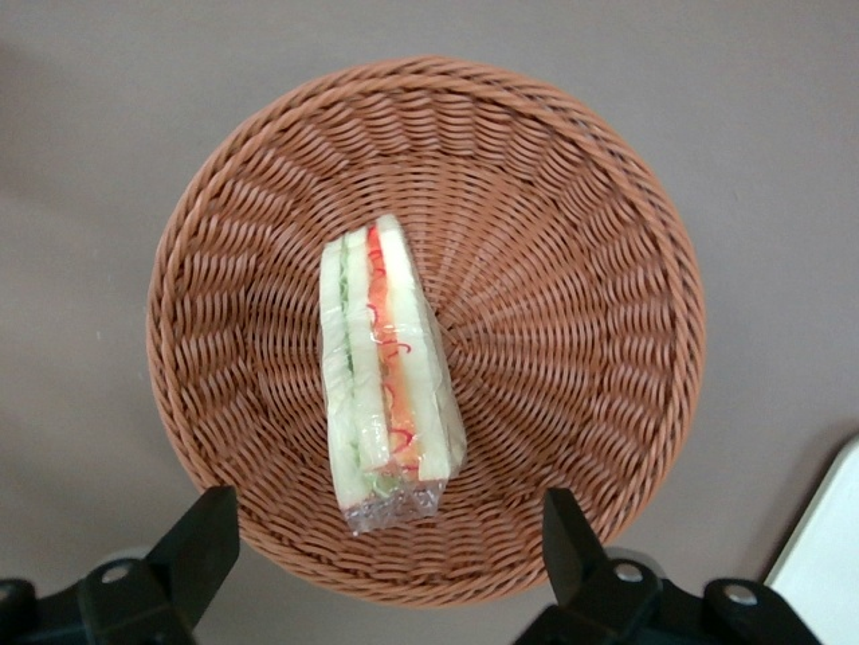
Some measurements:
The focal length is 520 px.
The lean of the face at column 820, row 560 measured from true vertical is 90°.
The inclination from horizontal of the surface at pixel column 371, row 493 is 22°.
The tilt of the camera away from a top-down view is 9°.
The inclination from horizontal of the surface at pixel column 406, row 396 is 44°.
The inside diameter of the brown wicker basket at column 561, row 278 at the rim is 27.5 centimeters.
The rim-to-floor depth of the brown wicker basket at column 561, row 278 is 4.4 centimeters.
